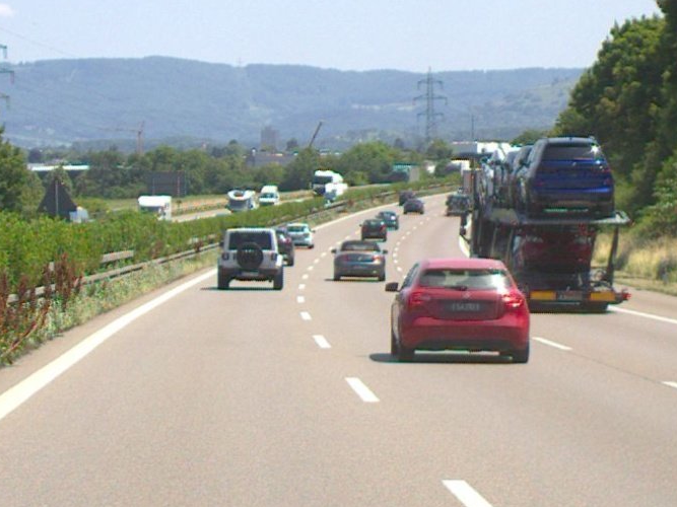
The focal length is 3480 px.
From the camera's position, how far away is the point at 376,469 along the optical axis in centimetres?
2444

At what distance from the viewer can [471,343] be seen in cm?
4522

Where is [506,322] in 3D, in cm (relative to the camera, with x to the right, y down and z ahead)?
(218, 90, 4515)

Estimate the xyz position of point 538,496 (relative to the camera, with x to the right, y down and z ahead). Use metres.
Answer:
(1.26, 1.53, 22.05)

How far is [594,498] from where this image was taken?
71.6 ft

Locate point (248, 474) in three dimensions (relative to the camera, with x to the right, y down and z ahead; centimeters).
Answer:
(-61, 150, 2370)

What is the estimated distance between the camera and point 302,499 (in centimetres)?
2148

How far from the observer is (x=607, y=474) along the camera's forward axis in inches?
954

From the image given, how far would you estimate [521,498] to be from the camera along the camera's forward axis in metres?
21.7

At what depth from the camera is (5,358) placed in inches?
1523

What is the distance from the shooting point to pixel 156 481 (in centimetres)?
2313

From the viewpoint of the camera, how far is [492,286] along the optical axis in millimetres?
45379
